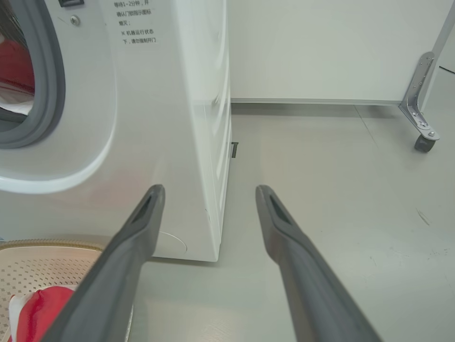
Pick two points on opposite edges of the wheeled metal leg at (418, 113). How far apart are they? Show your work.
Real span ≈ 23.5 cm
Endpoints: (416, 69), (421, 151)
Span in the image = sqrt((421 - 416)^2 + (151 - 69)^2) = 82 px
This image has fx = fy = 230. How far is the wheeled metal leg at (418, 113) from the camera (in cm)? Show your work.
Distance = focal length * real span / span in the image = 230 * 23.5 / 82 = 65.9 cm
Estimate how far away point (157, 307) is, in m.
0.416
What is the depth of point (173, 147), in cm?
25.4
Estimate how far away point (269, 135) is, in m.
0.758
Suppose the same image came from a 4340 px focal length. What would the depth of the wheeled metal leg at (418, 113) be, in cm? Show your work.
Distance = focal length * real span / span in the image = 4340 * 23.5 / 82 = 1243.8 cm
